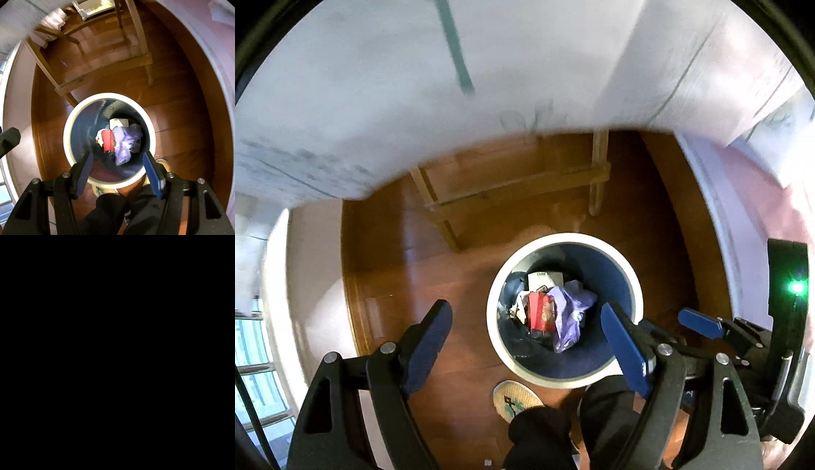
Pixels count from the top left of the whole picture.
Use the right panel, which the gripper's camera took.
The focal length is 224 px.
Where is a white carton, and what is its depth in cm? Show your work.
Pixel: (546, 279)
Edge pixels: (528, 281), (564, 281)
Apparent span = 564 - 528 = 36 px
True span ~ 7.6 cm
Depth = focal length * true span / apparent span = 224 * 7.6 / 36 = 47.3 cm
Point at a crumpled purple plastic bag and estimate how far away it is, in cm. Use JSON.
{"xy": [570, 315], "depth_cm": 41.2}
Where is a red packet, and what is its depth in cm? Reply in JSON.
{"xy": [543, 312], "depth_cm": 43.2}
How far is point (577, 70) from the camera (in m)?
0.070
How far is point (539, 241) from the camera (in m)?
0.319
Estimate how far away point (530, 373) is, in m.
0.282
